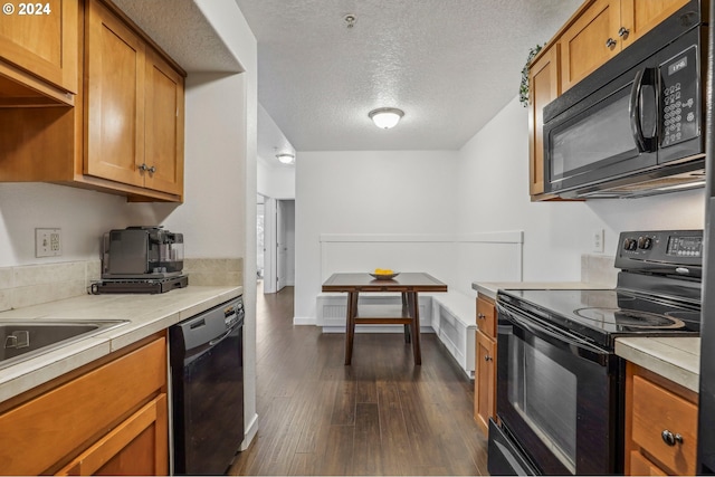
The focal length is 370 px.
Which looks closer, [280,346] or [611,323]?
[611,323]

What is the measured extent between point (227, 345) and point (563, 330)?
139cm

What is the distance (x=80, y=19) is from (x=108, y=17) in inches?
6.1

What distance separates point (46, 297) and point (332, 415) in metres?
1.67

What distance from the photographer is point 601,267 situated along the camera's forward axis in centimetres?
199

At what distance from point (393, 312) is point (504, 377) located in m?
2.32

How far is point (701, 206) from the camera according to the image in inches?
56.6

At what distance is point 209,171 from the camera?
207cm

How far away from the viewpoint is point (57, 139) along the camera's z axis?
134 cm

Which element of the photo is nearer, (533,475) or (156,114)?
(533,475)

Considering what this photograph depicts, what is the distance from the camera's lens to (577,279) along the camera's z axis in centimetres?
225

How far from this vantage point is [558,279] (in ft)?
8.17

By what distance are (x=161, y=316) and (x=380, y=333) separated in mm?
3473

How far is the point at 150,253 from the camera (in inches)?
71.9

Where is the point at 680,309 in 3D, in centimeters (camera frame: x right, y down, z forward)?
(110, 24, 126)

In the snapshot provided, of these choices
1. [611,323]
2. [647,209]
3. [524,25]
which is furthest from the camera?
[524,25]

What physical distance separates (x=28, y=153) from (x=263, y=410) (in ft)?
6.28

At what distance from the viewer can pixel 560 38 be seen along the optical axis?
1753 mm

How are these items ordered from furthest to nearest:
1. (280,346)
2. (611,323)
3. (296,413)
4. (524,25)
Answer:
(280,346), (296,413), (524,25), (611,323)

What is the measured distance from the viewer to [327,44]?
7.30 ft

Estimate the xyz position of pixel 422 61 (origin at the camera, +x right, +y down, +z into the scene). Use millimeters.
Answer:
(434, -1172, 2451)

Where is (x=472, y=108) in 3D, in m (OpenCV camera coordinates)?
(1.04, -1.18, 3.35)
